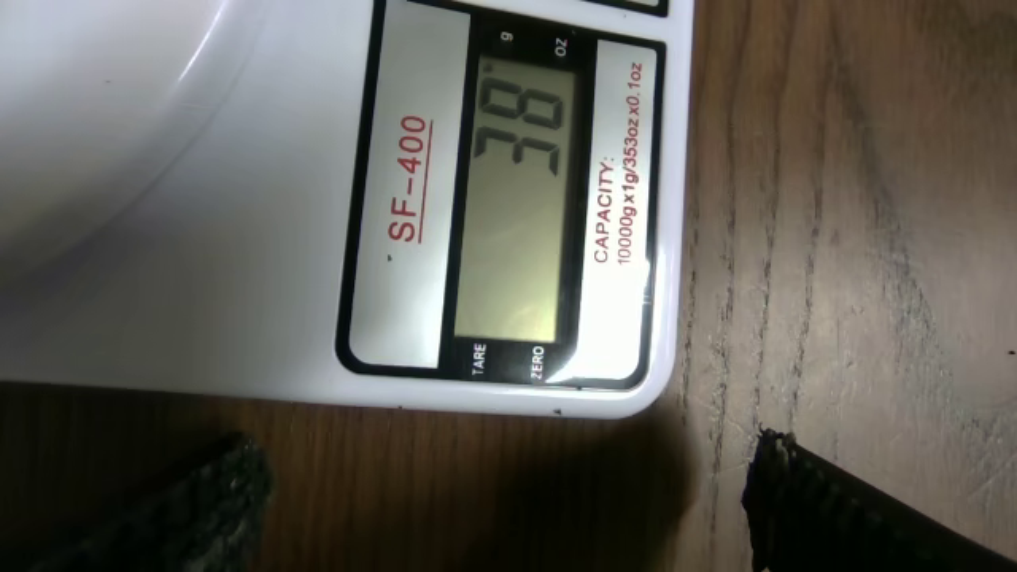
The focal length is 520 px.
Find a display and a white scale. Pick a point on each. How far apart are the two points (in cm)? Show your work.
Display: pixel (525, 113), depth: about 9.7 cm
White scale: pixel (344, 193), depth: about 9.0 cm
Offset in the image plane: about 3.6 cm
Depth offset = 9.7 - 9.0 = 0.7 cm
Total distance = sqrt(offset in the image plane^2 + depth offset^2) = sqrt(3.6^2 + 0.7^2) = 3.7 cm
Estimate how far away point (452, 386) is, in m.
0.091
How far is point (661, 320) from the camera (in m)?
0.099
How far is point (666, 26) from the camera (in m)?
0.103
